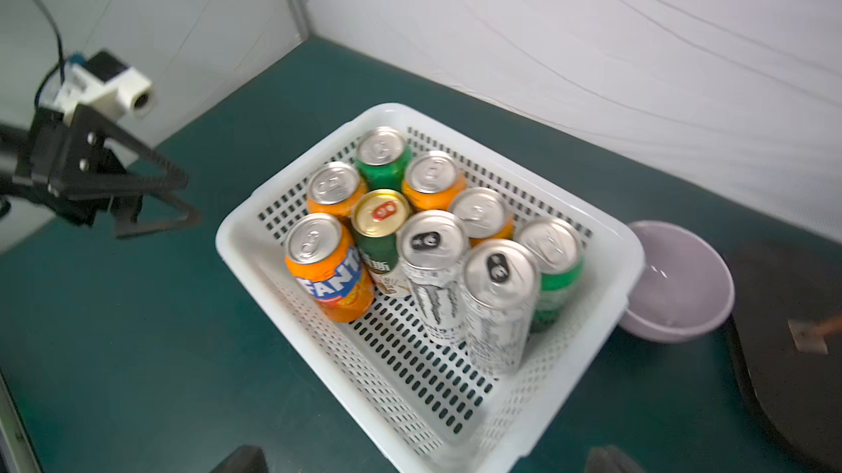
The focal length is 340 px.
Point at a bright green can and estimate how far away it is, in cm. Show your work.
Position in the image: (384, 153)
Edge pixels: (356, 156), (410, 159)
Span in pixels = √((410 − 356)² + (159 − 156)²) = 54 px
Physical span ≈ 6.0 cm
Depth = focal length × physical span / span in pixels = 340 × 6.0 / 54 = 37.8 cm
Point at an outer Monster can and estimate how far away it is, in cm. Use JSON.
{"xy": [434, 244], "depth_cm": 26.7}
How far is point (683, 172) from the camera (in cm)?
45.7
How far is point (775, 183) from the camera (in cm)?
39.7
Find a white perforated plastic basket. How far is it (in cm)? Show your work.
Position in the image: (454, 423)
Edge pixels: (323, 139), (562, 403)
Span in pixels = √((562 − 323)² + (403 − 139)²) = 356 px
Physical span ≈ 35.5 cm
Depth = focal length × physical span / span in pixels = 340 × 35.5 / 356 = 33.9 cm
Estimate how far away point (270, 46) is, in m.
0.707
